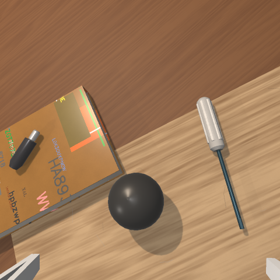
Between the ball seen at <136, 201> and the plug seen at <24, 150>, the distance is 6.2 in.
In terms of distance to the camera, between the ball seen at <136, 201> and the plug seen at <24, 150> the larger belongs to the plug.
The spot at pixel <96, 33> sits 14.5 in from the camera.
Of the spot at pixel <188, 216> and the spot at pixel <96, 43>, the lower depth value goes to the spot at pixel <188, 216>.
